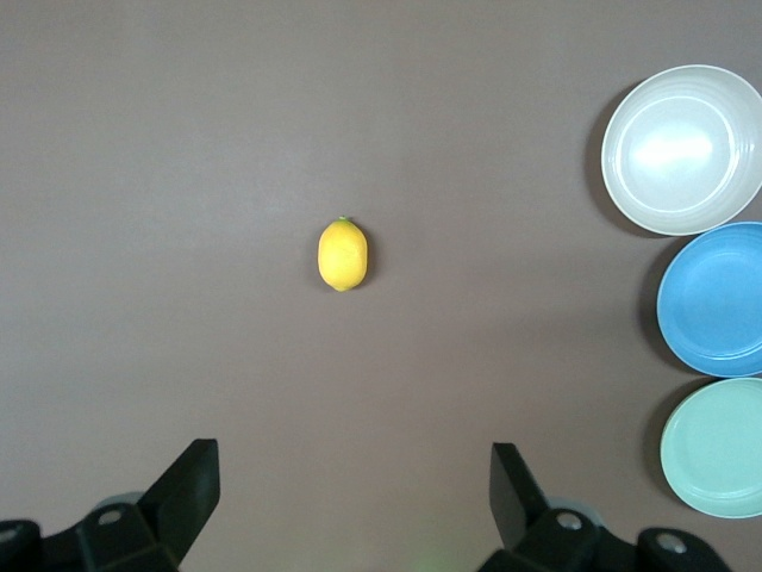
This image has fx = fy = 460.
Going by the image alone, is the lemon on the right or the left of the blue plate located at (710, 291)?
=> left
Is the lemon less wide than 3 centimetres?
=> no
